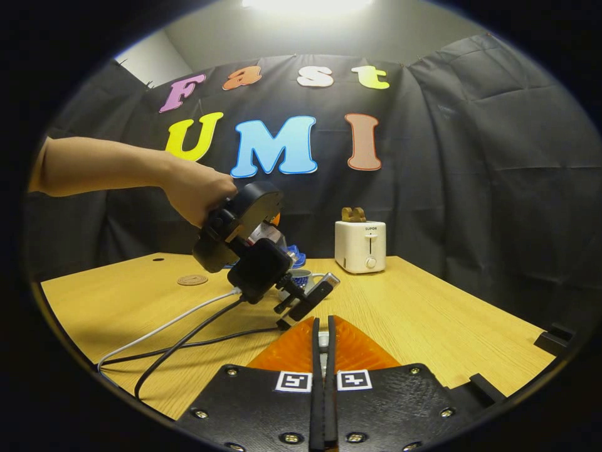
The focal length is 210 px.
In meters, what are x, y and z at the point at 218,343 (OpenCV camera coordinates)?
(-0.120, 0.180, 0.216)

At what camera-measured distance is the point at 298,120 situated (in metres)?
0.762

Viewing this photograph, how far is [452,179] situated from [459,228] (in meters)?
0.218

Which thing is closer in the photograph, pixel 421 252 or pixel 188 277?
pixel 188 277

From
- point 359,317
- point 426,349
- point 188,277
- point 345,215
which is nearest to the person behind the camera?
point 426,349

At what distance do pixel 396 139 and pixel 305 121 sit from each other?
0.418 metres

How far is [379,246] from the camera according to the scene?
0.535 meters

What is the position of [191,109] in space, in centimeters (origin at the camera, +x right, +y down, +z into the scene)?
(-59.8, -69.1, 76.8)

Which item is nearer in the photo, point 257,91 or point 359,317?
point 359,317

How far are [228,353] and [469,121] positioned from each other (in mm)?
1029

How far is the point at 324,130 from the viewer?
2.489ft

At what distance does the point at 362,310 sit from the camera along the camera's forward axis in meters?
0.313

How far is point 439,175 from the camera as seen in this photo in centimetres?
64.5

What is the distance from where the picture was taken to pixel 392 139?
0.756 meters

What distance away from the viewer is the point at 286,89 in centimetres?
77.0

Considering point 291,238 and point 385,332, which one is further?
point 291,238

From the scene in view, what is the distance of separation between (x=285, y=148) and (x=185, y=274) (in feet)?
2.112

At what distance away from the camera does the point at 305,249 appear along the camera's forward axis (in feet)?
2.629

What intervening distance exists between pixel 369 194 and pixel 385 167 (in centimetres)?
16.1

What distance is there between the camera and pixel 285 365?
0.077 meters

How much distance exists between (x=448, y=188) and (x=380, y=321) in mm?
656

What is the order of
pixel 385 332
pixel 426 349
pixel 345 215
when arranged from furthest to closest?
pixel 345 215
pixel 385 332
pixel 426 349

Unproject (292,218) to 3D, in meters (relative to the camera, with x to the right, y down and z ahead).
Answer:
(-0.034, -0.035, 0.788)
